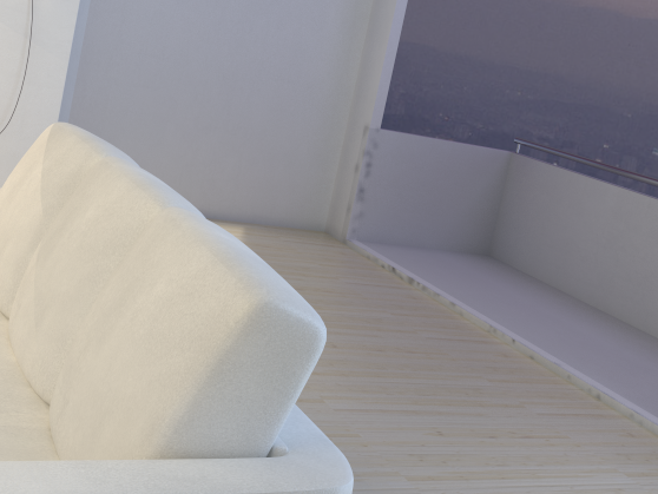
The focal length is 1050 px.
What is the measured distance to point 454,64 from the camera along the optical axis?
9869mm

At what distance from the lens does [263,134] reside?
22.1 ft

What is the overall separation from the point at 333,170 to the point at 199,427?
5.33 meters

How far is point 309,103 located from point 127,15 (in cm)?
129

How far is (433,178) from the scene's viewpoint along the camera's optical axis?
6.94 m

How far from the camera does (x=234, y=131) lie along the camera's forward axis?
6636 mm

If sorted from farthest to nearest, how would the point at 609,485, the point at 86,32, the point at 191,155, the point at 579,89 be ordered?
the point at 579,89 > the point at 191,155 > the point at 86,32 > the point at 609,485

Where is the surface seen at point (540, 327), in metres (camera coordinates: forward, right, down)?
(5.45, 1.11, 0.42)

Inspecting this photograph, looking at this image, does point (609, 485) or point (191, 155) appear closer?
point (609, 485)

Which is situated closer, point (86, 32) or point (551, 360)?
point (551, 360)

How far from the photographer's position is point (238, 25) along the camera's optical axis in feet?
21.2

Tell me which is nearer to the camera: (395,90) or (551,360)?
(551,360)

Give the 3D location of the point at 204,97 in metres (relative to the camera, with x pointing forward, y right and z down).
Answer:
(6.50, -0.77, -0.93)

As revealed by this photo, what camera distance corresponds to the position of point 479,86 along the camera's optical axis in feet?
32.1

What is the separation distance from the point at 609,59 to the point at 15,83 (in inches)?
252

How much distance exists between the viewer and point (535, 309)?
5.85 meters

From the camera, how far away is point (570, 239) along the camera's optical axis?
21.4 feet

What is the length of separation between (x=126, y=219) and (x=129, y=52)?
13.5ft

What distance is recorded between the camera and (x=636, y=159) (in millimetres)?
9234

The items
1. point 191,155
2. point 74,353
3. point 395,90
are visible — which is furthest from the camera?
point 395,90

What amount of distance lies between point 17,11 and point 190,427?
287 centimetres

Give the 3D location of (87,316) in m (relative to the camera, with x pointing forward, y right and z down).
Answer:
(2.21, -0.49, 0.14)

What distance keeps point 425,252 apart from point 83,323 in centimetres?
479
